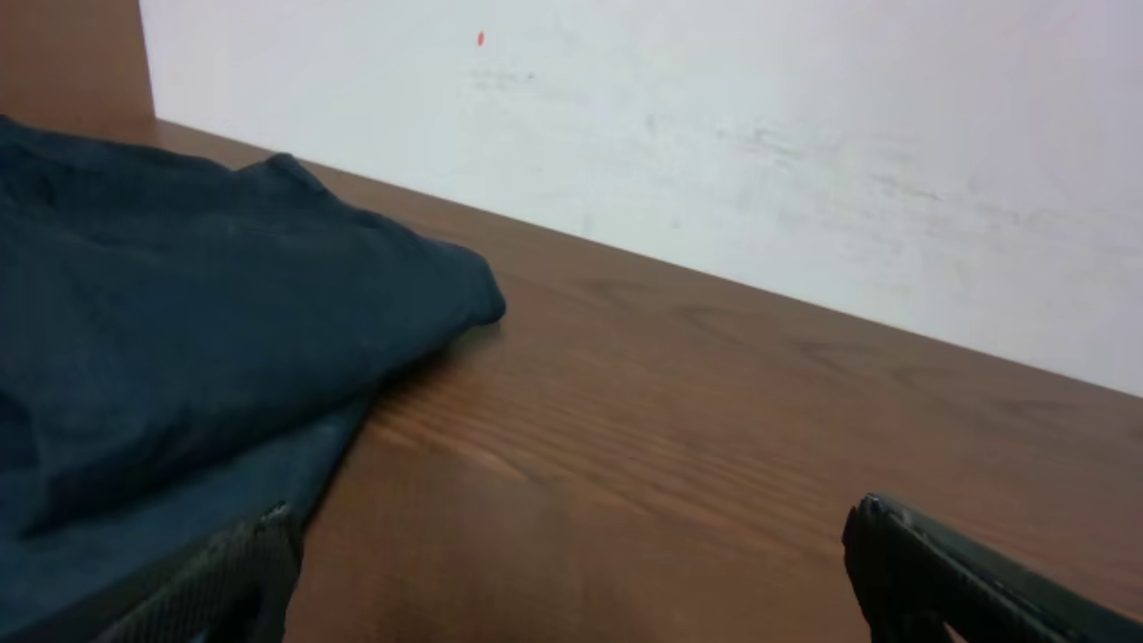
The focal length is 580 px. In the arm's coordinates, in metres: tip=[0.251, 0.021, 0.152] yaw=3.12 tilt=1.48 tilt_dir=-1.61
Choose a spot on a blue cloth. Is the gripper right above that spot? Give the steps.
Blue cloth: pixel (220, 302)
Going straight down, the gripper lands: below the picture
Offset right in the picture ~ -0.136 m
Offset up in the picture ~ 0.148 m
Picture right, in the arm's axes = (cos(yaw), sin(yaw)) = (cos(3.12), sin(3.12)) = (-1.000, 0.022)
Picture up, in the arm's axes = (-sin(yaw), cos(yaw)) = (-0.022, -1.000)
Move = offset right * picture right + offset up * picture up = -0.136 * (-1.000, 0.022) + 0.148 * (-0.022, -1.000) = (0.133, -0.151) m
Target = tip + move = (0.251, 0.021) + (0.133, -0.151) = (0.384, -0.130) m
Length of the move = sqrt(0.133**2 + (-0.151)**2) = 0.201 m
Lined up (within 0.02 m)? 0.201 >= 0.02, so no
